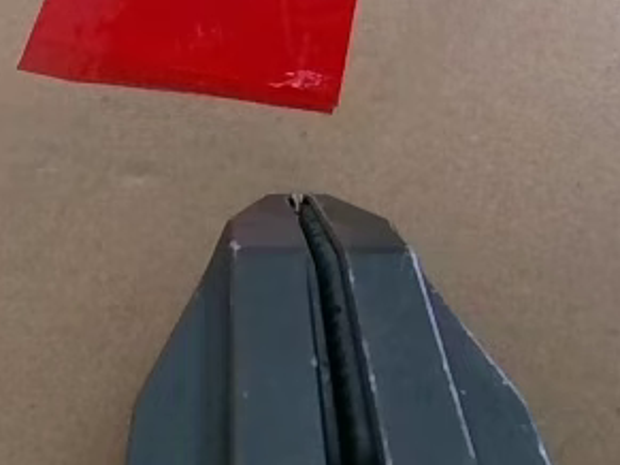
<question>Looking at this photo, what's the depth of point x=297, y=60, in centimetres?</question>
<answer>approx. 11.6 centimetres</answer>
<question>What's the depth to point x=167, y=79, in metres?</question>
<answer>approx. 0.113 metres</answer>
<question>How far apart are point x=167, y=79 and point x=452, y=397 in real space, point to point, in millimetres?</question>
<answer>approx. 66 millimetres</answer>
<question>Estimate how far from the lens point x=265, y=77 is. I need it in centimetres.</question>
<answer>approx. 11.5 centimetres</answer>
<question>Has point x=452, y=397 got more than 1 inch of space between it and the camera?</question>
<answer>yes</answer>
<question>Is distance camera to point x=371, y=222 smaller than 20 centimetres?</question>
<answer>yes</answer>
